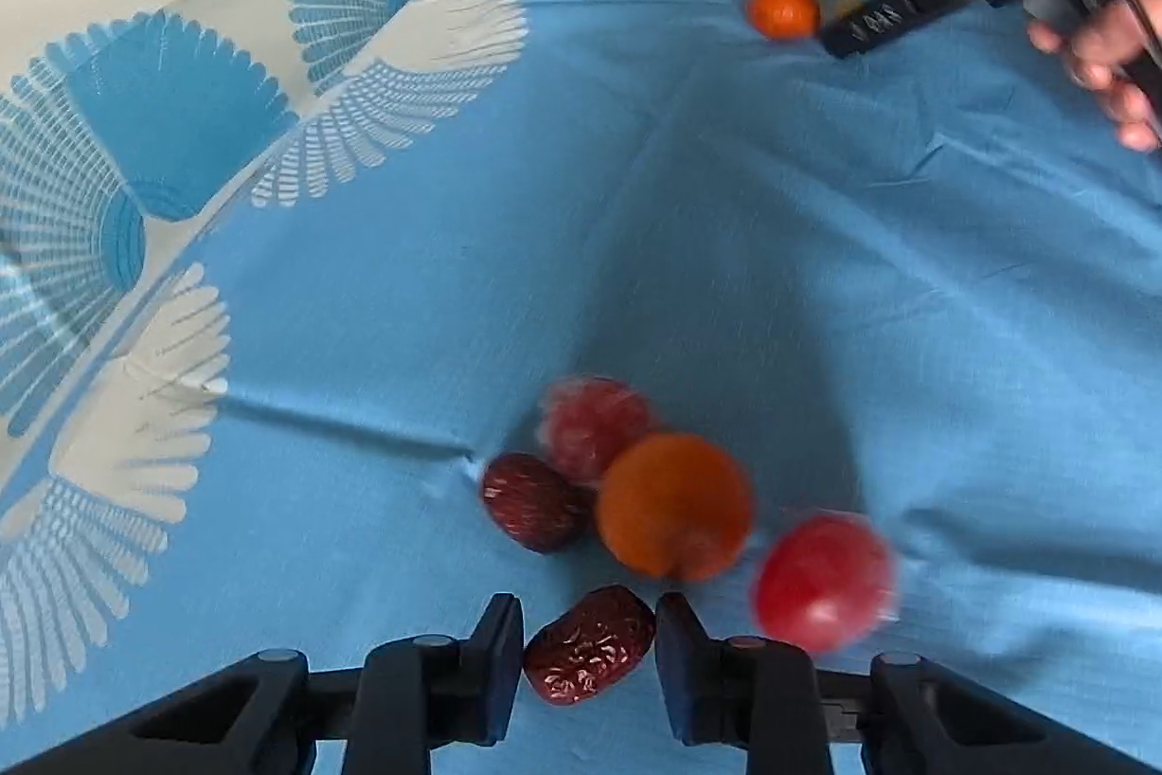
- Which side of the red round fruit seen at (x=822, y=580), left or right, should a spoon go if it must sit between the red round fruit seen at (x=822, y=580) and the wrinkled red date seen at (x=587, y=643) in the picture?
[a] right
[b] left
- [b] left
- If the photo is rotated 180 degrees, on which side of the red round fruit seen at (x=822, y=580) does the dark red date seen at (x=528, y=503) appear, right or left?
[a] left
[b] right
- [b] right
